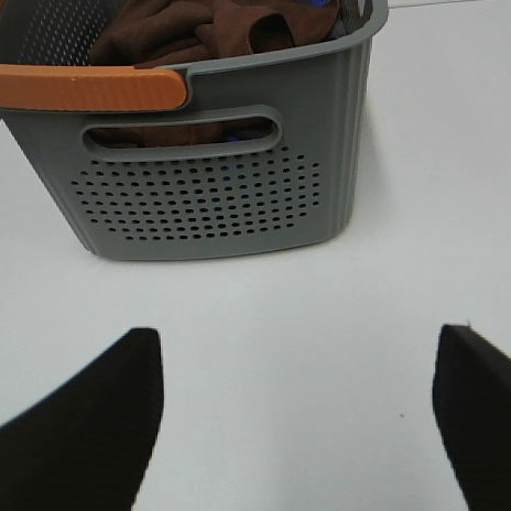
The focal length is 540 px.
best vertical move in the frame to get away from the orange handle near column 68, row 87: down
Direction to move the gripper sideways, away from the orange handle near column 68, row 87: right.
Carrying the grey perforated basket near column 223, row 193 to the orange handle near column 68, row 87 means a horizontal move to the left in the frame.
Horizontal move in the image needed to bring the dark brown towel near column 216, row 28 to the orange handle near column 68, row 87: left.
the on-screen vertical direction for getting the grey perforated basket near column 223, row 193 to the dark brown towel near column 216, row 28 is up
